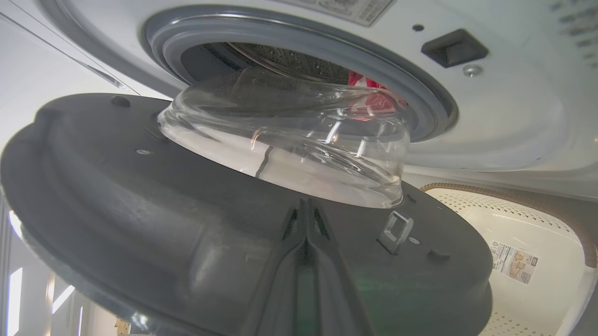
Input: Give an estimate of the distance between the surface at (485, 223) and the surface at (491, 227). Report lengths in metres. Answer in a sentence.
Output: A string stretched from the surface at (485, 223) to the surface at (491, 227) would measure 0.013 metres.
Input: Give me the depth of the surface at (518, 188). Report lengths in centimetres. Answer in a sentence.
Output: Measured from the camera, the surface at (518, 188) is 35.5 centimetres away.
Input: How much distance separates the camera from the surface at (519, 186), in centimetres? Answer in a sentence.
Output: Measured from the camera, the surface at (519, 186) is 35.3 centimetres away.
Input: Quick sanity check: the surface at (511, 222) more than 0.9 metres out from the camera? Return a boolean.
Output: False
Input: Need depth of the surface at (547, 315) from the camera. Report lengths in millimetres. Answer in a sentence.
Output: In this image, the depth of the surface at (547, 315) is roughly 362 millimetres.
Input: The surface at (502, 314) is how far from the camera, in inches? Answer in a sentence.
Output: From the lens, the surface at (502, 314) is about 15.7 inches away.
